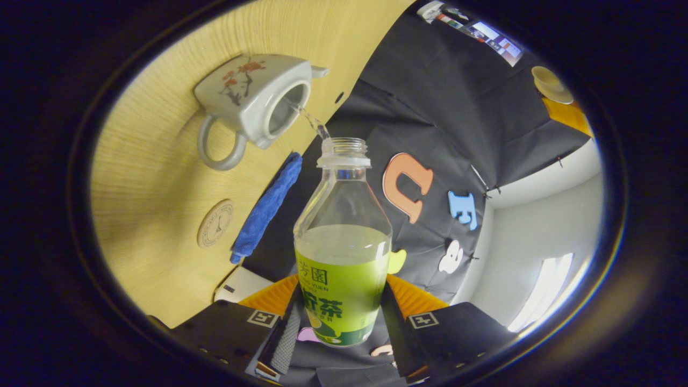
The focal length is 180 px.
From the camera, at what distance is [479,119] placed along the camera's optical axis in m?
0.723

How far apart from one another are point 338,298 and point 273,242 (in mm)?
557

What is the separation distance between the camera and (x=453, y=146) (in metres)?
1.005

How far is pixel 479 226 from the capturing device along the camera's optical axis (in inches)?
43.37

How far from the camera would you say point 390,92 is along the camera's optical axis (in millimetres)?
784

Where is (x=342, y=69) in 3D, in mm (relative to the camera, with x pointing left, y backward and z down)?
(8, -370, -429)

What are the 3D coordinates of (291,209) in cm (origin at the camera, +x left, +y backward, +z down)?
(20.0, -61.3, 4.8)

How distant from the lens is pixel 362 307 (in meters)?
0.096

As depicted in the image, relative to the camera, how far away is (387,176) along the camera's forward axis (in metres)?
0.788

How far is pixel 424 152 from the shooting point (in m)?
0.906

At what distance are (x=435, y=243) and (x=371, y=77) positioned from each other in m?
1.125

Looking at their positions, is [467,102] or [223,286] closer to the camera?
[223,286]

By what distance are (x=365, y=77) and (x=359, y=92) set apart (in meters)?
0.115

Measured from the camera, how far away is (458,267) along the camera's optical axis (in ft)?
3.096

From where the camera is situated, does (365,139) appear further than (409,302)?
Yes

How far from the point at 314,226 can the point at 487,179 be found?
169.3 centimetres

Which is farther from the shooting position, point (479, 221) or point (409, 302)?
point (479, 221)

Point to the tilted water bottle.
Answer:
(342, 258)
